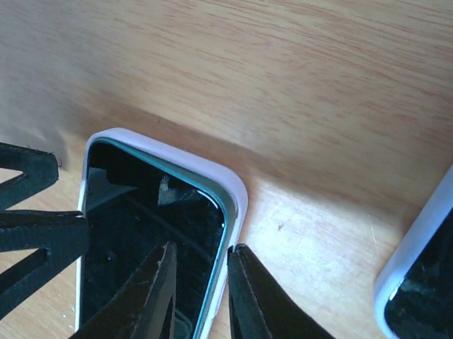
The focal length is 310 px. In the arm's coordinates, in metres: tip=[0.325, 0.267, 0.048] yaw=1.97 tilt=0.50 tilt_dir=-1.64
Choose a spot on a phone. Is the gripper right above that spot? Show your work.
Phone: at (150, 193)
Spot straight below the gripper: (227, 230)
Gap right in the picture ≈ -0.034 m
Gap up in the picture ≈ 0.009 m
Picture right, in the arm's axes = (cos(yaw), sin(yaw)) = (cos(1.97), sin(1.97)) = (-0.389, 0.921)
Picture up, in the arm's axes = (-sin(yaw), cos(yaw)) = (-0.921, -0.389)
Move = gap right × picture right + gap up × picture up = -0.034 × (-0.389, 0.921) + 0.009 × (-0.921, -0.389) = (0.005, -0.035) m
New position = tip + move = (0.325, 0.267) + (0.005, -0.035) = (0.330, 0.232) m
Length of the move = √(0.005² + (-0.035)²) = 0.035 m
Lined up (within 0.02 m)? 0.035 ≥ 0.02, so no
